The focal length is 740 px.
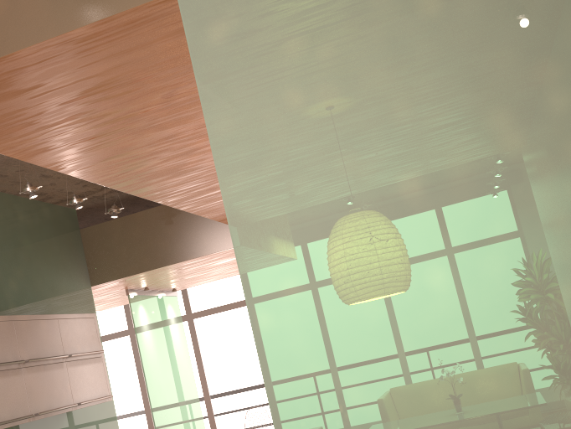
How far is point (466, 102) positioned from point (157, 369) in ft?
24.3

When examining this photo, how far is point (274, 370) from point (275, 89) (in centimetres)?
43

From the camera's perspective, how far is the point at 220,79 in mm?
1165

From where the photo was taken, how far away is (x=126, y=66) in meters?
2.84

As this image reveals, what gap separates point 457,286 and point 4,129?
2.61 metres

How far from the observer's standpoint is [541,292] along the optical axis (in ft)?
3.30

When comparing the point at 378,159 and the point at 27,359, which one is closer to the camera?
the point at 378,159

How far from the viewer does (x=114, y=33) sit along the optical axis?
256 centimetres

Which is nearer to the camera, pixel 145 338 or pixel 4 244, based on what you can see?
pixel 4 244

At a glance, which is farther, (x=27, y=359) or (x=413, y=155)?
(x=27, y=359)

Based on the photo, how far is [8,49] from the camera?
8.29 ft

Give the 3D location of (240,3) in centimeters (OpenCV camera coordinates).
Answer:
(-7, -33, 117)

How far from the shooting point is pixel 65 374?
18.2 ft

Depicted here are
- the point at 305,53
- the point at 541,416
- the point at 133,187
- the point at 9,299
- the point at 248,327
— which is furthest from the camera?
the point at 248,327

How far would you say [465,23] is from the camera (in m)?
1.08

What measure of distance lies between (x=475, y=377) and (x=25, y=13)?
2097mm

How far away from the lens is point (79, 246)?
7070 millimetres

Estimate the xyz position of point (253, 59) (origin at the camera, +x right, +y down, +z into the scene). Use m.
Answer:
(-0.05, -0.24, 1.15)

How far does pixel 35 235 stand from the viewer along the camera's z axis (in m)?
6.39

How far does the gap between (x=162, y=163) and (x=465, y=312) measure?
3.35m

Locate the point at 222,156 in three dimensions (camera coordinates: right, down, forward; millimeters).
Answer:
(-98, -90, 1149)

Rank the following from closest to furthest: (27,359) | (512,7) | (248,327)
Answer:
(512,7) → (27,359) → (248,327)

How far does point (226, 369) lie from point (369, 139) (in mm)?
10459
